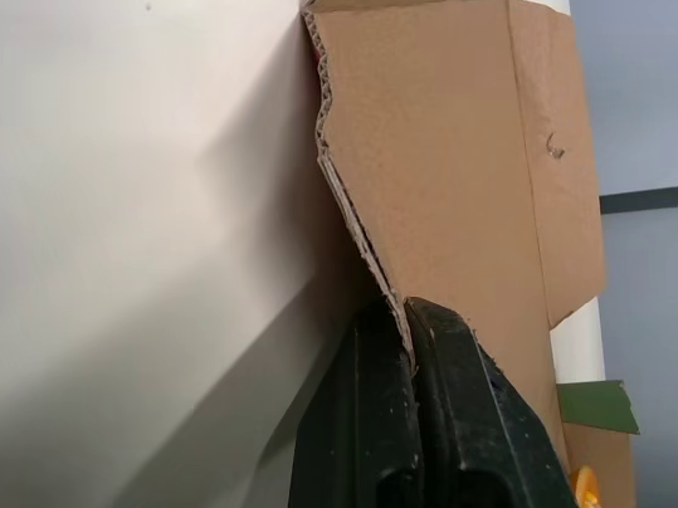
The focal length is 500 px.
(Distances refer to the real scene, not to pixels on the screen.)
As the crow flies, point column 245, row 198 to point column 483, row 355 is 4.5 cm.
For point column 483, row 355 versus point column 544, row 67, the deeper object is point column 544, row 67.
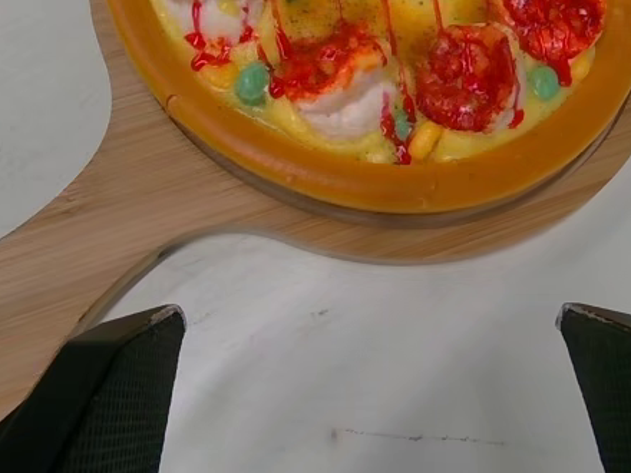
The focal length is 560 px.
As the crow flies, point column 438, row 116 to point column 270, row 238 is 6.0 cm.
